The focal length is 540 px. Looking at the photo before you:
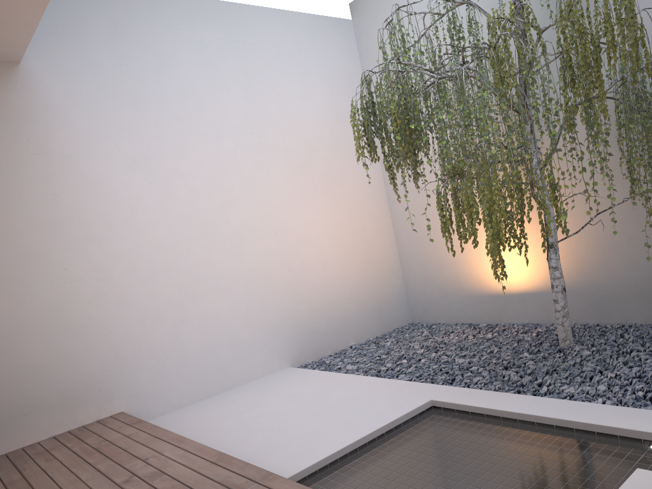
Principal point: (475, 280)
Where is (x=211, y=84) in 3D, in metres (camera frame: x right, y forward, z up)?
(-2.23, 4.43, 1.63)

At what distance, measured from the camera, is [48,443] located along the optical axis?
3444 mm

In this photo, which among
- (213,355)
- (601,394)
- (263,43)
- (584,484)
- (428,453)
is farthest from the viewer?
(263,43)

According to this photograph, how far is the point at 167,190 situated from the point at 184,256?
521 millimetres

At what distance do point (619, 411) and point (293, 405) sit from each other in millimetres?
2252

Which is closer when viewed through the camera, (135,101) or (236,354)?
(135,101)

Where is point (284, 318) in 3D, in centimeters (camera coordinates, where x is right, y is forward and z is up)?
(-172, 483, -34)

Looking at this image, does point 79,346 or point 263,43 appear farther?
point 263,43

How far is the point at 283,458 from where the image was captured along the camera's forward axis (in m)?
2.82

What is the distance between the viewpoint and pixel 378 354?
15.7 feet

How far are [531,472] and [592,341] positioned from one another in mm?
1815

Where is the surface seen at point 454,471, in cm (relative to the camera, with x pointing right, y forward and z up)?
(-8, 241, -86)

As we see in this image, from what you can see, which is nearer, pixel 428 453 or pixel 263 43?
pixel 428 453

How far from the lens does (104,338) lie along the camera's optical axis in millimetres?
3822

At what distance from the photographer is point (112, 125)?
390 centimetres

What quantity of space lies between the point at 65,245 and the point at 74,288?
0.30 m

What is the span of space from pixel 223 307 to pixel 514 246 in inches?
109

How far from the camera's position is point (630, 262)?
4.04m

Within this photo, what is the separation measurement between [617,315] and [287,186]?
315 cm

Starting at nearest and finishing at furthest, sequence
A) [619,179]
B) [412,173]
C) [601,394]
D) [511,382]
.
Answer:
[601,394] → [511,382] → [412,173] → [619,179]

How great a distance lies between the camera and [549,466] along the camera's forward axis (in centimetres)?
229

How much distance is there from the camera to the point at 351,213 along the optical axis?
5.39 meters

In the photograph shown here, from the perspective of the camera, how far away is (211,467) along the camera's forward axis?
2.52 meters
